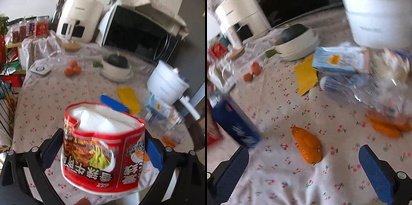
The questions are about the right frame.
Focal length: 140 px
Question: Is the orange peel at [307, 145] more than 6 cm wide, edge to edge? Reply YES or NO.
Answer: NO

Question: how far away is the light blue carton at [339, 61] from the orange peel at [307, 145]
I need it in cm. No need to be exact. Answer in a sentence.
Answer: The real-world distance between the orange peel at [307, 145] and the light blue carton at [339, 61] is approximately 16 cm.

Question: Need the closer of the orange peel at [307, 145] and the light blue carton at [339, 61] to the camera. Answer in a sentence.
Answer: Looking at the orange peel at [307, 145] and the light blue carton at [339, 61], what sits nearer the lens is the orange peel.

